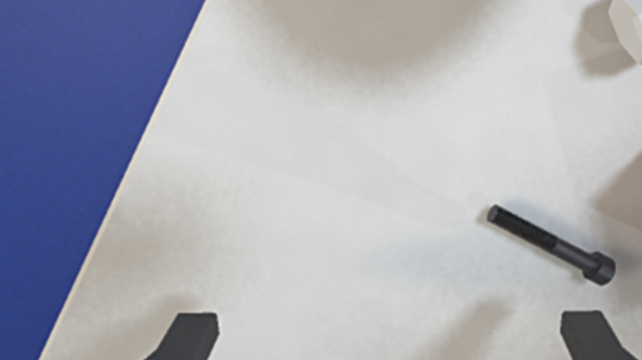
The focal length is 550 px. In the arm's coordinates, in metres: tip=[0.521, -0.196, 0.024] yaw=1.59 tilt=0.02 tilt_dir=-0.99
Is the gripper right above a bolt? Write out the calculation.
Bolt: pixel (556, 245)
Going straight down, the gripper lands at: (391, 254)
Offset right in the image ≈ 0.050 m
Offset up in the image ≈ 0.008 m
Image right, in the arm's axes = (cos(yaw), sin(yaw)) = (cos(1.59), sin(1.59)) = (-0.019, 1.000)
Image up, in the arm's axes = (-sin(yaw), cos(yaw)) = (-1.000, -0.019)
Move = offset right × image right + offset up × image up = 0.050 × (-0.019, 1.000) + 0.008 × (-1.000, -0.019) = (-0.009, 0.050) m
New position = tip + move = (0.521, -0.196) + (-0.009, 0.050) = (0.512, -0.146) m
Length of the move = √((-0.009)² + 0.050²) = 0.051 m
Lined up (within 0.02 m)? 0.051 ≥ 0.02, so no
